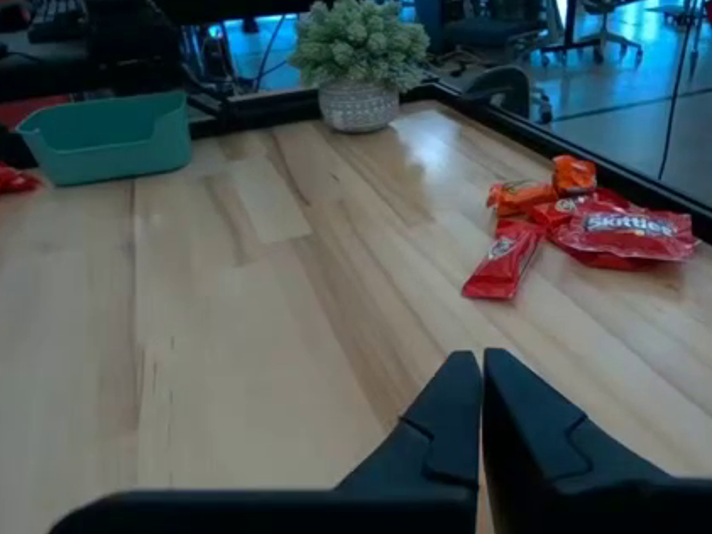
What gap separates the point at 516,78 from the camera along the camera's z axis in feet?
2.232

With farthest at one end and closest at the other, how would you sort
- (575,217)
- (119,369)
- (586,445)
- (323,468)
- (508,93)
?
(508,93)
(575,217)
(119,369)
(323,468)
(586,445)

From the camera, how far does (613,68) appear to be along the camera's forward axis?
406.4 centimetres

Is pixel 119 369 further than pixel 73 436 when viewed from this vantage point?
Yes

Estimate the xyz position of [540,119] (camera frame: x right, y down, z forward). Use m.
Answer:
(1.098, -0.877, 3.161)

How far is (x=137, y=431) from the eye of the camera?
281 mm

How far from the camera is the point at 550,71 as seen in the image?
13.436 ft

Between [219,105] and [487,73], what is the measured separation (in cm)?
33.6

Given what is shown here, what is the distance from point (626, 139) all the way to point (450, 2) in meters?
1.393

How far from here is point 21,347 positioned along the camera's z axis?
1.168ft

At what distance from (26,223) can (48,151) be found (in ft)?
0.291

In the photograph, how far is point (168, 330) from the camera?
35.4 cm

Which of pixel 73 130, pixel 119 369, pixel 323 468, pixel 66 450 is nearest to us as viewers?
pixel 323 468

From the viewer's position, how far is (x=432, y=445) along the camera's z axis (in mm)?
66

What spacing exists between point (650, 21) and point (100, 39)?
5129mm

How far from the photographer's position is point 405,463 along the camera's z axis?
6.2cm

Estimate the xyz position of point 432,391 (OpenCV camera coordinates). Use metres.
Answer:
(0.012, 0.019, 0.084)

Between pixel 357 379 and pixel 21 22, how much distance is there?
1128mm

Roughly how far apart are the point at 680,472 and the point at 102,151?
56.1 cm

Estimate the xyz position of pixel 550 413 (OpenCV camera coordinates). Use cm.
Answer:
(2.7, 2.0, 7.2)

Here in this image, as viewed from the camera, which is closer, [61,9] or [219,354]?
[219,354]

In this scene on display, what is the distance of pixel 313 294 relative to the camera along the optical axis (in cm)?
37.0

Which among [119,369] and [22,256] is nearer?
[119,369]
